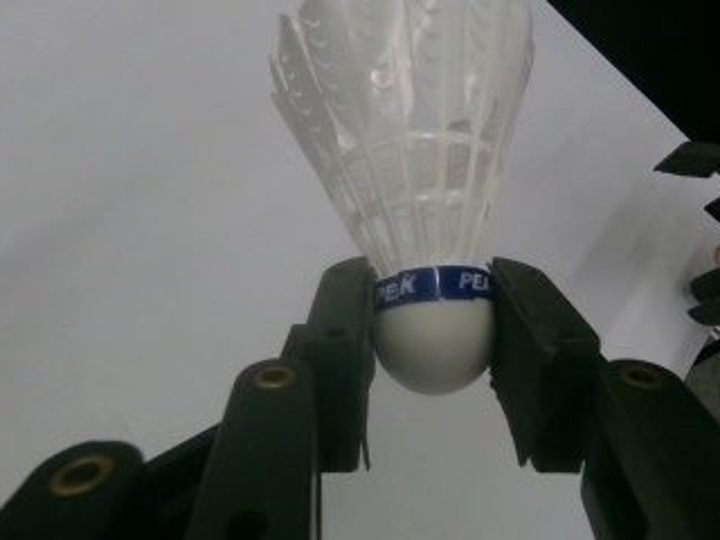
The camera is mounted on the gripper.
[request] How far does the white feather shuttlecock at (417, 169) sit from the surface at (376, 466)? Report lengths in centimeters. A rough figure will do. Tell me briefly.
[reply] It comes to 24 cm.
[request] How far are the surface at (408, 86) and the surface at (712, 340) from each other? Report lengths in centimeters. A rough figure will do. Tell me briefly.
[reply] Roughly 42 cm.
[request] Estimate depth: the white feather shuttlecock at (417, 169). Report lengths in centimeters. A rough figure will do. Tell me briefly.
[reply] Roughly 8 cm.
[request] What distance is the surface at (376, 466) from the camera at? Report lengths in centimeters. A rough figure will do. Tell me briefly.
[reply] The camera is 28 cm from the surface at (376, 466).
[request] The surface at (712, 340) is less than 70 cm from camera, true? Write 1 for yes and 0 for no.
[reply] 1
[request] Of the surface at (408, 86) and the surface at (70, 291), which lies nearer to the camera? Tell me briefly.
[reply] The surface at (408, 86) is closer to the camera.
